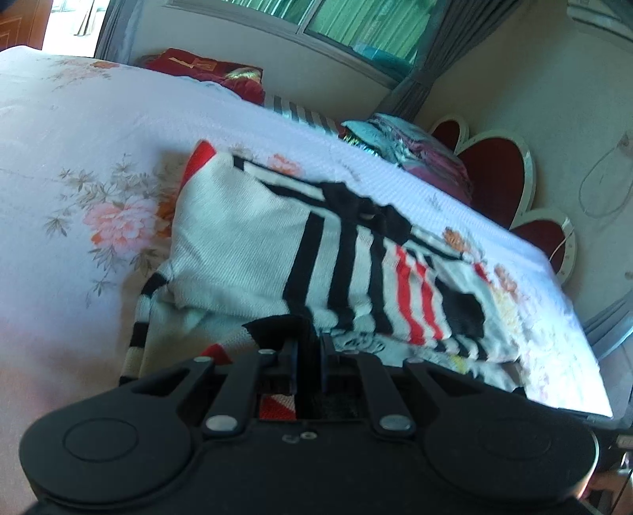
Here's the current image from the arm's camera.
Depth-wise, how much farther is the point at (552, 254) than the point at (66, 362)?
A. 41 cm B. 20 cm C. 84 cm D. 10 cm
C. 84 cm
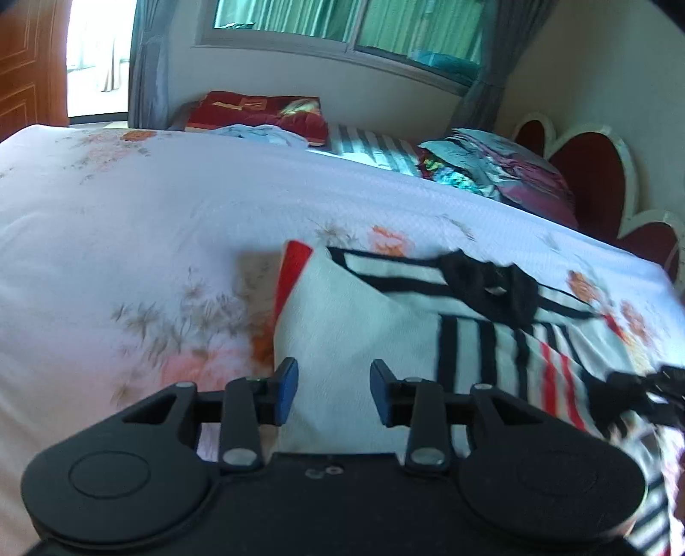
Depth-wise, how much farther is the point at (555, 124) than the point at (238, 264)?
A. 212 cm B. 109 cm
B. 109 cm
